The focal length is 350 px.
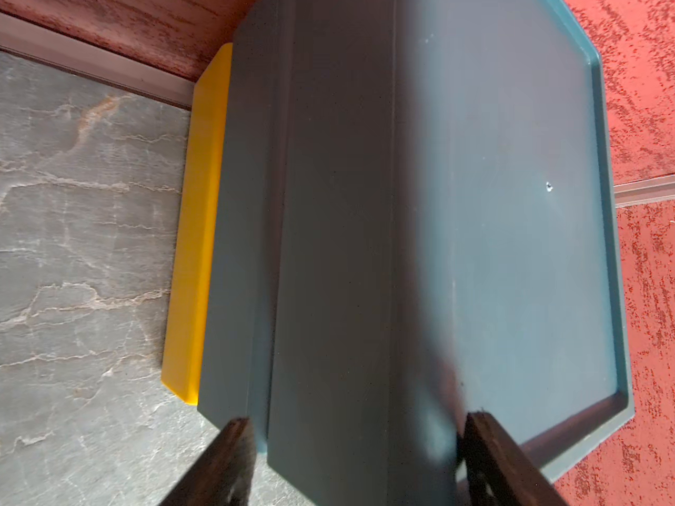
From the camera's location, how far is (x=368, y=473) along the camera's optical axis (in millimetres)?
90

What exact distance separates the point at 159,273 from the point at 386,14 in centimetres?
22.4

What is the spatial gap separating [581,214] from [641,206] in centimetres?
57.6

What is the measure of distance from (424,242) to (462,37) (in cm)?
6.8

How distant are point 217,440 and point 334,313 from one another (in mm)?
42

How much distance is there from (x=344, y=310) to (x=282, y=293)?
0.122 ft

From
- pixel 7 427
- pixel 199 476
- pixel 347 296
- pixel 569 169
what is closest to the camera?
pixel 199 476

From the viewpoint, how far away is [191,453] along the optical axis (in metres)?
0.265

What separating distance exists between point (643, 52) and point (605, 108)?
3.88 inches

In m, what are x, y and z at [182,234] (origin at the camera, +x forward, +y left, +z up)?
(0.247, 0.104, 0.012)

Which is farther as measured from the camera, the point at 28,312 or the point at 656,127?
the point at 656,127

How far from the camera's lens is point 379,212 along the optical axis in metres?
0.096

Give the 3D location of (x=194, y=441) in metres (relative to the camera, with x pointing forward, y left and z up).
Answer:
(0.267, 0.101, -0.125)

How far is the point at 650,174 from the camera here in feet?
1.733

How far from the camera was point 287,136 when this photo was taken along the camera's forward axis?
14.8cm

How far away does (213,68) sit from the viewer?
23.2 cm

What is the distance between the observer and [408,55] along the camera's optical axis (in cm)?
9.6

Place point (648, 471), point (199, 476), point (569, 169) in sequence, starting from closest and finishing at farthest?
point (199, 476) < point (569, 169) < point (648, 471)

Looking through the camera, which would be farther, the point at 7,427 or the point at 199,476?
the point at 7,427

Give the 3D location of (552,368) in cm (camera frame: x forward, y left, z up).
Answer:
(13.5, -8.4, -4.2)

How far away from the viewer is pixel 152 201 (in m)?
0.258

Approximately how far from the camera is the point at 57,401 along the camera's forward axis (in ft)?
0.730

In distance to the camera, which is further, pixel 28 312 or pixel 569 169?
pixel 28 312
